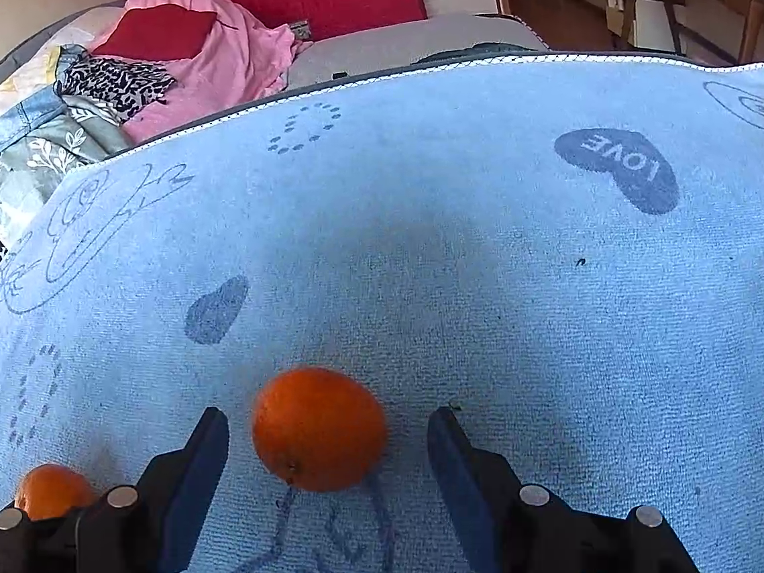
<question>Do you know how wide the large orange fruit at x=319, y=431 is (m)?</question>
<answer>About 0.037 m, judging by the image.</answer>
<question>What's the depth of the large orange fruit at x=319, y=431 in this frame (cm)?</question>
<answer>10.4 cm or so.</answer>
